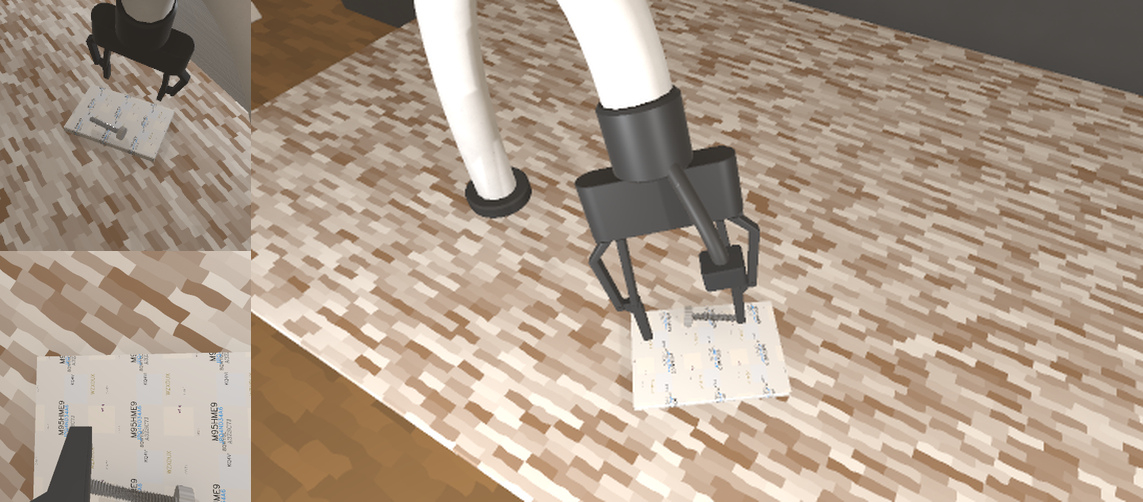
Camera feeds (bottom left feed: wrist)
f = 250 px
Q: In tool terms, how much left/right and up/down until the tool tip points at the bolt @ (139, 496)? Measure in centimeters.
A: That's 1.4 cm left and 6.7 cm down.
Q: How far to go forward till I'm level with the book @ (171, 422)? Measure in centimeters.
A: 7.1 cm forward.
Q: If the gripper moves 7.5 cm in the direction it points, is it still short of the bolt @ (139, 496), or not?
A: No.
